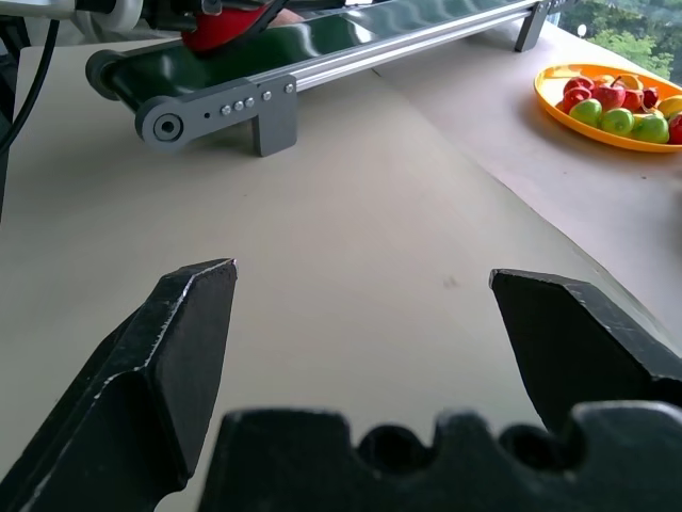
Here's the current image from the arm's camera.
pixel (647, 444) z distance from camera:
4.7 cm
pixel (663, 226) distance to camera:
35.6 cm
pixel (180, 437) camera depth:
6.4 cm
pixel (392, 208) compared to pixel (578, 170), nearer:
pixel (392, 208)
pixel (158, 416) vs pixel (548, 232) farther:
pixel (548, 232)
